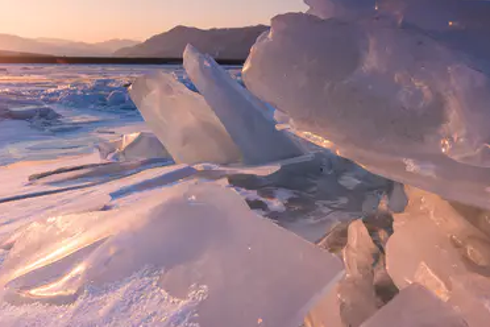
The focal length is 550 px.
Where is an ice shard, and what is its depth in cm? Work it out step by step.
Position in the image: (239, 111)
Endpoints: (185, 50), (282, 158)
Size in the image = sqrt((282 - 185)^2 + (158 - 50)^2) = 145 px
Physical size ≈ 60.8 cm
Depth = focal length * physical size / size in the image = 550 * 60.8 / 145 = 230.6 cm
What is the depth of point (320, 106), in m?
1.102
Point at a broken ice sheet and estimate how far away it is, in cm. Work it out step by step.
Position in the image: (182, 120)
Endpoints: (137, 78), (235, 162)
Size in the image = sqrt((235 - 137)^2 + (162 - 78)^2) = 129 px
Physical size ≈ 58.8 cm
Depth = focal length * physical size / size in the image = 550 * 58.8 / 129 = 250.7 cm
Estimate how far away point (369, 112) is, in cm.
104.6
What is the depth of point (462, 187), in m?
0.950
